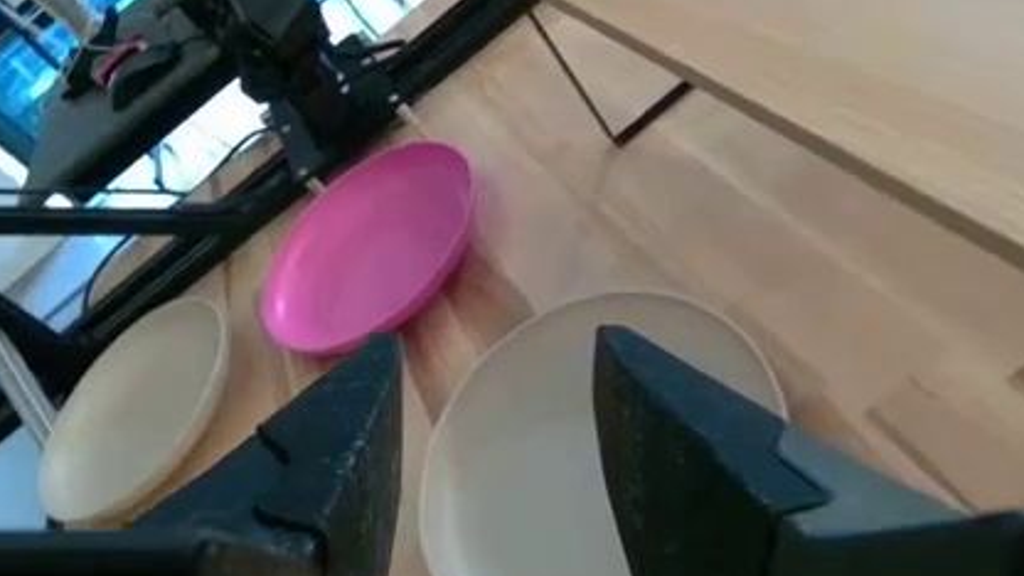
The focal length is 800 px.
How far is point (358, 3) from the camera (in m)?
3.440
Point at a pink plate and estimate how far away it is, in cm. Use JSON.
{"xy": [377, 237], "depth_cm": 63.0}
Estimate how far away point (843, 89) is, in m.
0.257
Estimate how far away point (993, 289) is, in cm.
33.6
